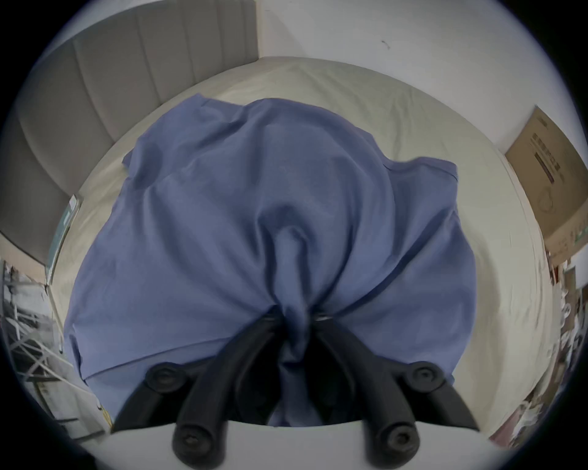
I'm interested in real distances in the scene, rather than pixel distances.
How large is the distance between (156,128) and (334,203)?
269 millimetres

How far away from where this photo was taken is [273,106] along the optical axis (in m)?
0.160

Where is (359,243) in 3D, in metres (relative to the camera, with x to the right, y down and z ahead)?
(0.043, 0.005, 0.109)

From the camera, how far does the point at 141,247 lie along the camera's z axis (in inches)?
4.34

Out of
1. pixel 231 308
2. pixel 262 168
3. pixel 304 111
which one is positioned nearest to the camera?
pixel 231 308

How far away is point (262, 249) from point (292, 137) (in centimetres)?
10.2

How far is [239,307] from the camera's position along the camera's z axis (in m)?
0.103

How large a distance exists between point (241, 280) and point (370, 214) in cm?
9.7

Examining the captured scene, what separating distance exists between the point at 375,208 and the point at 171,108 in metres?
0.446

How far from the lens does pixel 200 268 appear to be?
10.9 cm

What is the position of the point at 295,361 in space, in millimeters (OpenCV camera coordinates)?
(0, 74, 85)

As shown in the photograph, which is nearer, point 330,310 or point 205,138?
point 330,310

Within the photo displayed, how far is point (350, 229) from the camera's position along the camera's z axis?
113mm

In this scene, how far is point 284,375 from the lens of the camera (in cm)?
8.0

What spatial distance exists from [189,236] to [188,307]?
2.06 inches

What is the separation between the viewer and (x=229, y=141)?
0.468 ft

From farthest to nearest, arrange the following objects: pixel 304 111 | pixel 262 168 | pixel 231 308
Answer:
pixel 304 111, pixel 262 168, pixel 231 308

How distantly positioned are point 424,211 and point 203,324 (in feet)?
0.637

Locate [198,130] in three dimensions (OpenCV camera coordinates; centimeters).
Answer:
(-11.3, -12.4, 16.0)

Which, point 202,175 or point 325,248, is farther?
point 202,175

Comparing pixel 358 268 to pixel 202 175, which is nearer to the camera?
pixel 358 268

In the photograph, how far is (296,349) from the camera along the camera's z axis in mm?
87

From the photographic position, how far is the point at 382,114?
0.768 ft
